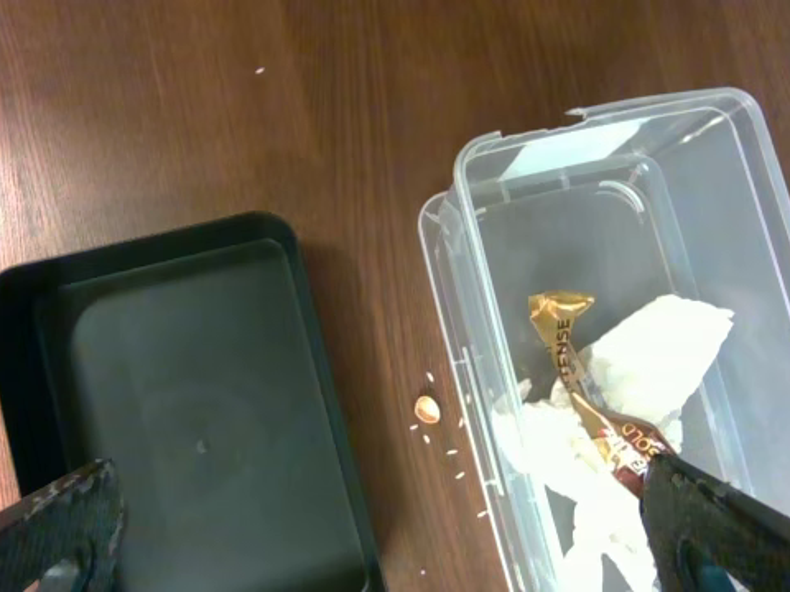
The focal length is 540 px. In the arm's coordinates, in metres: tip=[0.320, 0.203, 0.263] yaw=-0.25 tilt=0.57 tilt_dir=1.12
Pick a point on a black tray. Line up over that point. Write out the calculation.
Black tray: at (153, 334)
Spot straight below the gripper: (335, 389)
Error right in the picture: about -0.120 m
Error up in the picture: about 0.034 m
Picture right, in the arm's axes = (cos(yaw), sin(yaw)) = (cos(-0.25), sin(-0.25)) = (0.969, -0.247)
Picture up, in the arm's axes = (-sin(yaw), cos(yaw)) = (0.247, 0.969)
Move = error right * picture right + error up * picture up = -0.120 * (0.969, -0.247) + 0.034 * (0.247, 0.969) = (-0.108, 0.063) m
New position = tip + move = (0.320, 0.203) + (-0.108, 0.063) = (0.212, 0.266) m
Distance to move = sqrt((-0.108)^2 + 0.063^2) = 0.125 m
Lined up before the move (within 0.02 m)? 0.125 >= 0.02, so no
